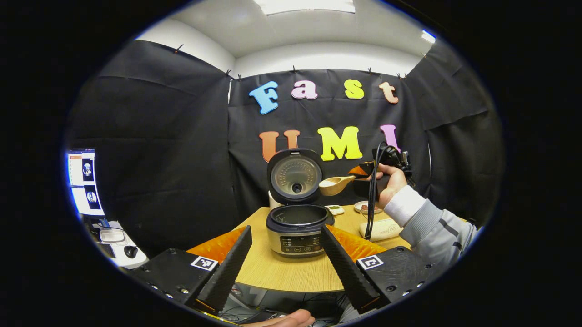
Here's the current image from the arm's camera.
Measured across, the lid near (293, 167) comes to 22.3 cm.
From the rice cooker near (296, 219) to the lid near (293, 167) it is 24.3 cm.
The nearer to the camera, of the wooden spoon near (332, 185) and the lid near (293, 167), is the wooden spoon.
